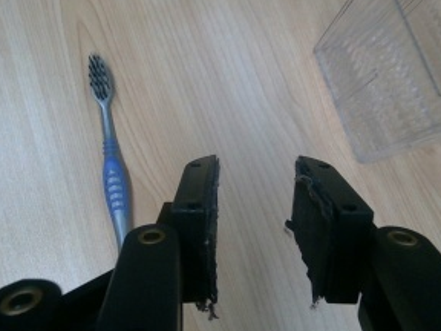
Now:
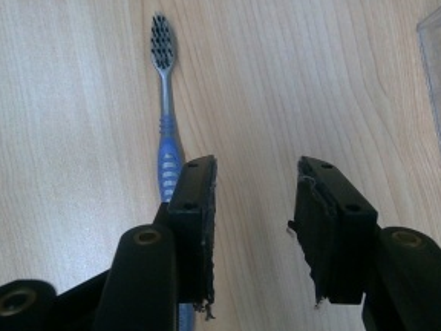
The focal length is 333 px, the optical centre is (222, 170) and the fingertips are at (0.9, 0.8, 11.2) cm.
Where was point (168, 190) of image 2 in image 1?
[114, 203]
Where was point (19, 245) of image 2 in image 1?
out of view
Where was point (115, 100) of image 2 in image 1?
[61, 131]
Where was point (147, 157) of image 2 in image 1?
[94, 177]
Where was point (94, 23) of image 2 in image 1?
[37, 68]
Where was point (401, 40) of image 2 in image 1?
[303, 61]
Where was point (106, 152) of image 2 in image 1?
[55, 177]
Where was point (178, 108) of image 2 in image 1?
[119, 132]
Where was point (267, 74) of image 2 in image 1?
[194, 97]
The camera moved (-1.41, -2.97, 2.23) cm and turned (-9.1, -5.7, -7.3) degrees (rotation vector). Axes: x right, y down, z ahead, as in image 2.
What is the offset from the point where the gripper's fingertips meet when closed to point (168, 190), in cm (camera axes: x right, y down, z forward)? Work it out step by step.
Match in image 1: (114, 203)
Lens distortion: small
Corrected for the turn = (114, 203) rotated by (9.1, 5.7, 7.3) degrees = (150, 138)
Shift in y = 138 − 190 = -52 px
Pixels from centre = 138 − 170 = -32 px
Depth = (focal length × move down − pixels from centre × move ahead) / shift = (333 × (-2.97) − (-32) × 2.23) / (-52) = (-989.01 − (-71.36)) / (-52) = -917.65 / (-52) = 17.6 cm
Right of the camera = (x − centre x) × depth / focal length = (168 − 222) × 17.6 / 333 = -2.9 cm
Down from the camera = (y − centre y) × depth / focal length = (190 − 170) × 17.6 / 333 = 1.1 cm
From the fingertips = (right, down, depth) − fingertips = (-2.9, 1.1, 17.6) − (0.9, 0.8, 11.2) = (-3.8, 0.3, 6.4) cm
Between the fingers? no
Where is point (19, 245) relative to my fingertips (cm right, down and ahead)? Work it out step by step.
Match in image 1: out of view, so can't triangulate
Estimated depth ≈ 17.8 cm
Right of the camera = (x − centre x) × depth / focal length = (19 − 222) × 17.8 / 333 = -10.9 cm
Down from the camera = (y − centre y) × depth / focal length = (245 − 170) × 17.8 / 333 = 4.0 cm
From the fingertips = (right, down, depth) − fingertips = (-10.9, 4.0, 17.8) − (0.9, 0.8, 11.2) = (-11.8, 3.2, 6.6) cm
Between the fingers? no
